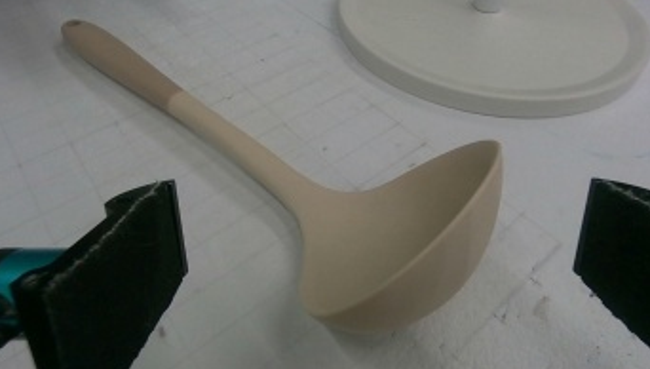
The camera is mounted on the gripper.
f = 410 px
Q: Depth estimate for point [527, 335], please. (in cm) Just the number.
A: 14.7
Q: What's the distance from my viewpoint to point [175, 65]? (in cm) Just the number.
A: 25.9
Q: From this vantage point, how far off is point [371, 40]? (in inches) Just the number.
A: 10.0
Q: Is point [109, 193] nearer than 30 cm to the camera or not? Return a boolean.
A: true
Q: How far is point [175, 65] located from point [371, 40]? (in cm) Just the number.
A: 12.3
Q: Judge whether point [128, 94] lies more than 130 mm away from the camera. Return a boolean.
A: true
